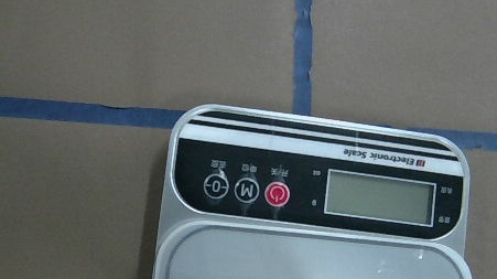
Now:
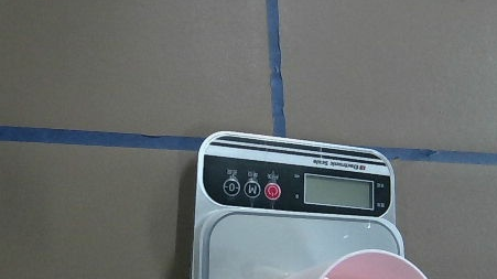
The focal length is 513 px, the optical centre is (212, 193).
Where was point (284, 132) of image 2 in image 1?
[309, 106]
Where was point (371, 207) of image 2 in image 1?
[429, 223]
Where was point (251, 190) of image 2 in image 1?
[245, 191]
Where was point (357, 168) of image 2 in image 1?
[412, 163]
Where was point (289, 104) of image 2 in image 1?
[319, 64]
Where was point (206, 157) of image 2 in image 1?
[182, 141]
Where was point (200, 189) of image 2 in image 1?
[169, 187]
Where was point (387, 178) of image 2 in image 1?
[458, 179]
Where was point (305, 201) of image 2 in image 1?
[326, 210]
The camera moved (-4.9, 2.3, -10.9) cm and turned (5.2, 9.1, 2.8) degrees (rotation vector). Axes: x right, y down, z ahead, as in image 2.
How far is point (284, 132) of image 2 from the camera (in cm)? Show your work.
In image 1: (309, 106)
Lens distortion: small
With the camera's turn undone = (309, 106) rotated by (-5.2, -9.1, -2.8) degrees = (223, 152)
Parallax in x = 223 - 284 = -61 px
Pixels from centre = 223 - 212 = 11 px
Depth = (focal length × move right - pixels from centre × move ahead) / parallax = (513 × (-4.9) - 11 × (-10.9)) / (-61) = (-2513.7 - (-119.9)) / (-61) = -2393.8 / (-61) = 39.2 cm
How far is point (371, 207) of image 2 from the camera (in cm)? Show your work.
In image 1: (429, 223)
Lens distortion: small
With the camera's turn undone = (429, 223) rotated by (-5.2, -9.1, -2.8) degrees = (342, 259)
Parallax in y = 259 - 207 = 52 px
Pixels from centre = 259 - 193 = 66 px
Depth = (focal length × move down - pixels from centre × move ahead) / parallax = (513 × 2.3 - 66 × (-10.9)) / 52 = (1179.9 - (-719.4)) / 52 = 1899.3 / 52 = 36.5 cm
